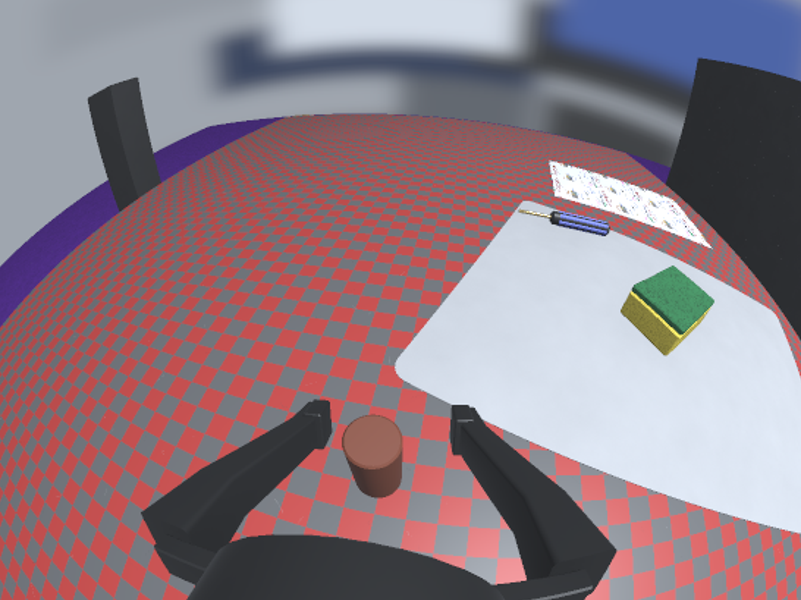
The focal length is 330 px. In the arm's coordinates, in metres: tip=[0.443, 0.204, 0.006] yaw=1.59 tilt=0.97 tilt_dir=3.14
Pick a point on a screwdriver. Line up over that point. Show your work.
Screwdriver: at (574, 222)
Going straight down, the gripper lands at: (391, 459)
Error right in the image ~ 0.197 m
Error up in the image ~ 0.266 m
Image right, in the arm's axes = (cos(yaw), sin(yaw)) = (cos(1.59), sin(1.59)) = (-0.019, 1.000)
Image up, in the arm's axes = (-sin(yaw), cos(yaw)) = (-1.000, -0.019)
Move = error right * image right + error up * image up = 0.197 * (-0.019, 1.000) + 0.266 * (-1.000, -0.019) = (-0.270, 0.192) m
Goal = tip + move = (0.443, 0.204) + (-0.270, 0.192) = (0.173, 0.396) m
Distance to move = sqrt((-0.270)**2 + 0.192**2) = 0.331 m
Lined up before moving (within 0.02 m)? 0.331 >= 0.02, so no
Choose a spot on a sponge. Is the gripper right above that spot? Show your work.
Sponge: at (666, 308)
Going straight down, the gripper lands at: (391, 459)
Error right in the image ~ 0.214 m
Error up in the image ~ 0.095 m
Image right, in the arm's axes = (cos(yaw), sin(yaw)) = (cos(1.59), sin(1.59)) = (-0.019, 1.000)
Image up, in the arm's axes = (-sin(yaw), cos(yaw)) = (-1.000, -0.019)
Move = error right * image right + error up * image up = 0.214 * (-0.019, 1.000) + 0.095 * (-1.000, -0.019) = (-0.099, 0.212) m
Goal = tip + move = (0.443, 0.204) + (-0.099, 0.212) = (0.344, 0.416) m
Distance to move = sqrt((-0.099)**2 + 0.212**2) = 0.234 m
Lined up (within 0.02 m)? 0.234 >= 0.02, so no
